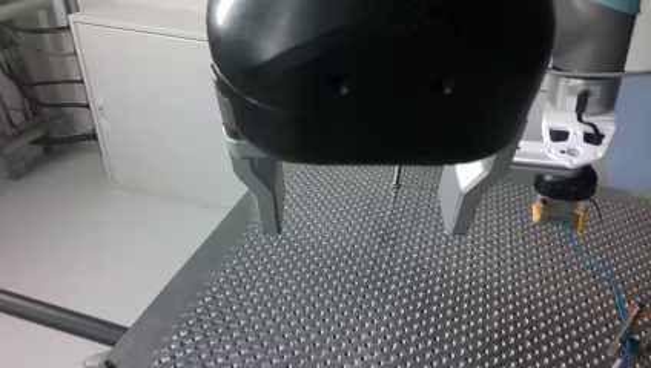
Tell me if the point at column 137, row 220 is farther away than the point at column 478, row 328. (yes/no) Yes.
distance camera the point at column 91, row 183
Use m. 2.02 metres.
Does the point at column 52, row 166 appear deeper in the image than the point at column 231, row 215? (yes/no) Yes.
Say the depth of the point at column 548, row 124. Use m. 0.53 metres.
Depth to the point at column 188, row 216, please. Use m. 1.87 metres.
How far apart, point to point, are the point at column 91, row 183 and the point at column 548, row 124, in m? 1.97 metres.
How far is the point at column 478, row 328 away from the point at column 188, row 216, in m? 1.48 metres.
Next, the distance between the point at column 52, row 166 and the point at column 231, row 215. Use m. 1.74 metres.
